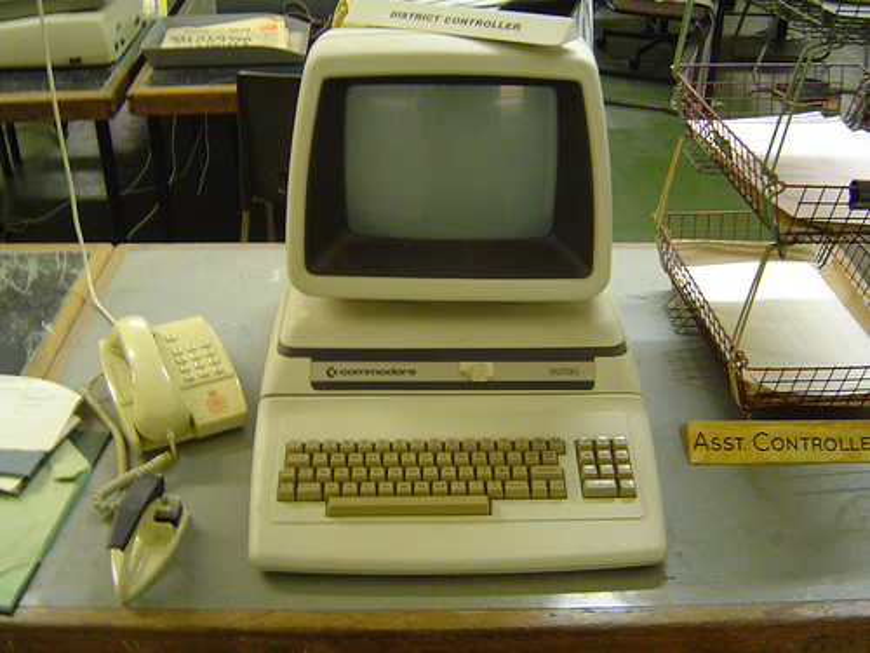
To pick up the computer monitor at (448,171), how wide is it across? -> 1 ft
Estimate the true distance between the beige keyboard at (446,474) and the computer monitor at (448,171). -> 1 ft
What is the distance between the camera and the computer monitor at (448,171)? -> 4 ft
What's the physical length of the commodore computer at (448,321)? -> 2 ft
